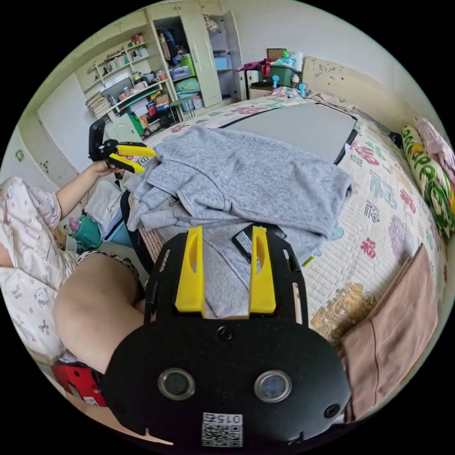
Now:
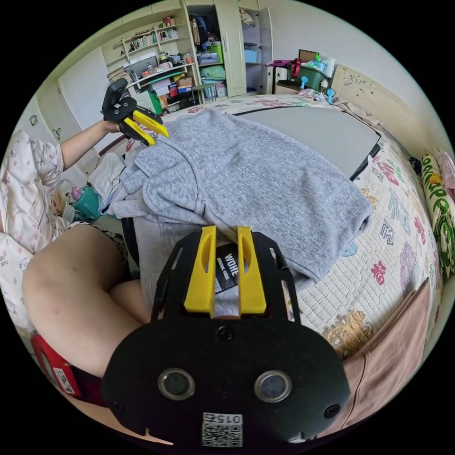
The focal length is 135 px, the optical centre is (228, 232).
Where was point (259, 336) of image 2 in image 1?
on the gripper
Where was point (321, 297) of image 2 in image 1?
[318, 276]
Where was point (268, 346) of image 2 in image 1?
on the gripper
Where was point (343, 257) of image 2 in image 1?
[332, 241]
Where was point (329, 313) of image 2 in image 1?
[328, 288]
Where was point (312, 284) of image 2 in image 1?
[309, 268]
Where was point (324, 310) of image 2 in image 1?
[324, 287]
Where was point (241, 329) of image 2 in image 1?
on the gripper
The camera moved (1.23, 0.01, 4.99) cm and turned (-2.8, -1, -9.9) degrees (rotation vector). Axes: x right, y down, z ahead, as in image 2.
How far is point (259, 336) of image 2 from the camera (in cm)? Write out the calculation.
In image 1: it moves with the camera, so can't triangulate
Depth ≈ 4.3 cm
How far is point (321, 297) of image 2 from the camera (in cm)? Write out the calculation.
In image 1: (318, 276)
Lens distortion: too large to triangulate
Depth ≈ 18.4 cm
